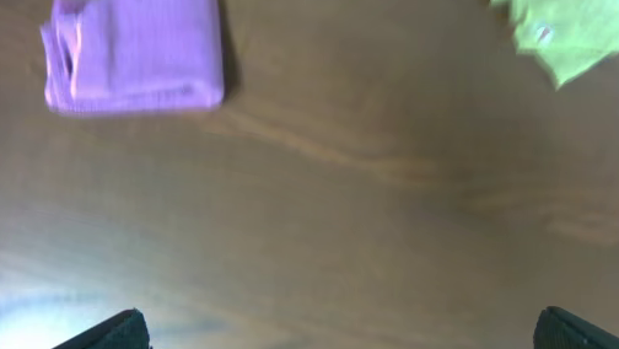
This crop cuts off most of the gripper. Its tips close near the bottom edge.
**left/right distance from the fingertips to the cloth at 133,37
(Unit: mm) A rough figure will do. Format: JSON Positive means right.**
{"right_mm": -183}

**How far does the arm still need to advance before the fingertips are even with the cloth at 133,37 in mm? A rough figure will do. Format: JSON**
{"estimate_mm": 307}

**Gripper vs the cloth at 133,37 in the camera picture: move up or move down to point straight at it? Format: JSON**
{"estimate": "up"}

